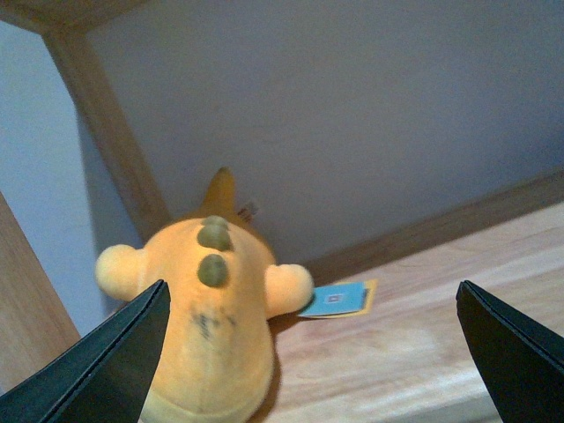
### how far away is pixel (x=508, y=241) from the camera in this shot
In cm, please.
Around 33.7 centimetres.

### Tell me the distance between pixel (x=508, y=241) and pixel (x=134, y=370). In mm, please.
roughly 361 millimetres

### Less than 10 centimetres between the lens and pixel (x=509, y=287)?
no

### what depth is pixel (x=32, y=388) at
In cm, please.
It's 6.3 centimetres away.

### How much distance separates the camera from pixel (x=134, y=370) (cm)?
Estimated at 8.1 centimetres.

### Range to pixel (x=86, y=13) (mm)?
I'd say 407 millimetres.

